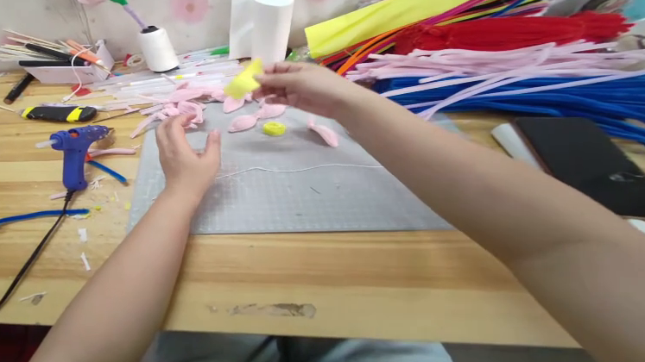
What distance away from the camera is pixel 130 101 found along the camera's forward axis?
382mm

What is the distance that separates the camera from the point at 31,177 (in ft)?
0.927

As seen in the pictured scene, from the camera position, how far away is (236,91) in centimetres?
29.6

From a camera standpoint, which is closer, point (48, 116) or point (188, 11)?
point (48, 116)

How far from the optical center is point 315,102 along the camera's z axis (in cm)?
30.9

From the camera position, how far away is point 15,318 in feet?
0.724

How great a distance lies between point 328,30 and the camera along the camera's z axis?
0.483 meters

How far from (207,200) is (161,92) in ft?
0.914

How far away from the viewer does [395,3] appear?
1.602ft

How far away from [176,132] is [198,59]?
32.8 centimetres

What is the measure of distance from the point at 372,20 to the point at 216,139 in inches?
16.25

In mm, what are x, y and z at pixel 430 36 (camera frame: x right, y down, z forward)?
(145, -267, 436)

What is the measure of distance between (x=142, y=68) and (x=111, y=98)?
0.394ft

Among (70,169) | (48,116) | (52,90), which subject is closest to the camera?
(70,169)

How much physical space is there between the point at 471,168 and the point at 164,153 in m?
0.278

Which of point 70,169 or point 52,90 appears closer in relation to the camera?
point 70,169

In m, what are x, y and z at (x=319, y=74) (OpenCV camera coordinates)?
(0.002, -0.144, 0.291)

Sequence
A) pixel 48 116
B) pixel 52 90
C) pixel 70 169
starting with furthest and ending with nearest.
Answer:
pixel 52 90 > pixel 48 116 > pixel 70 169

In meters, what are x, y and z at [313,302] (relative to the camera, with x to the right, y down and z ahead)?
(-0.014, 0.151, 0.313)

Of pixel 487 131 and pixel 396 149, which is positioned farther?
pixel 487 131

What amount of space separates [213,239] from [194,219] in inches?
1.47

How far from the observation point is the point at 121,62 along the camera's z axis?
43.3cm

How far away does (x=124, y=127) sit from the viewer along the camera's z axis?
1.184 ft
